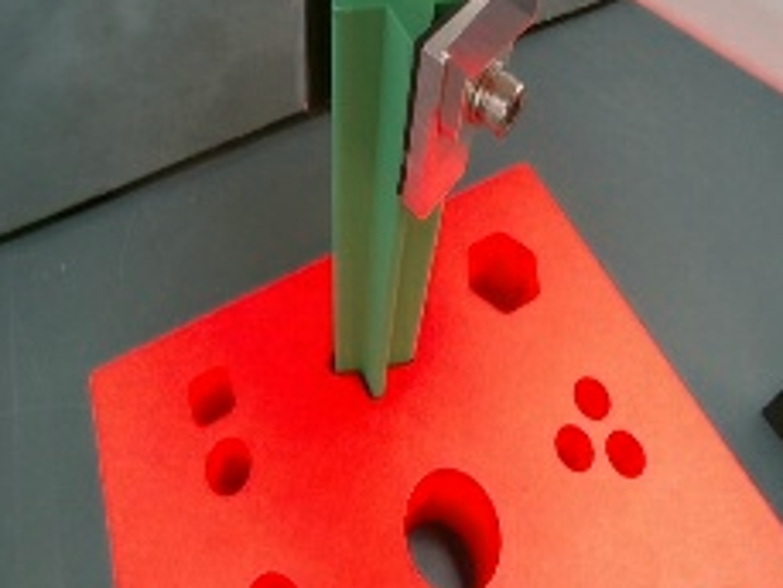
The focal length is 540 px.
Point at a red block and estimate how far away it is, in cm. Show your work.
Location: (360, 497)
Endpoints: (94, 417), (706, 417)
Size in the image = 706 − 94 = 612 px
Actual size ≈ 25.2 cm
Distance from the camera = focal length × actual size ÷ size in the image = 540 × 25.2 ÷ 612 = 22.2 cm
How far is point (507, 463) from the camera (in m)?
0.210
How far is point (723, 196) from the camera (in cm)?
33.8
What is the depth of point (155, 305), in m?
0.305
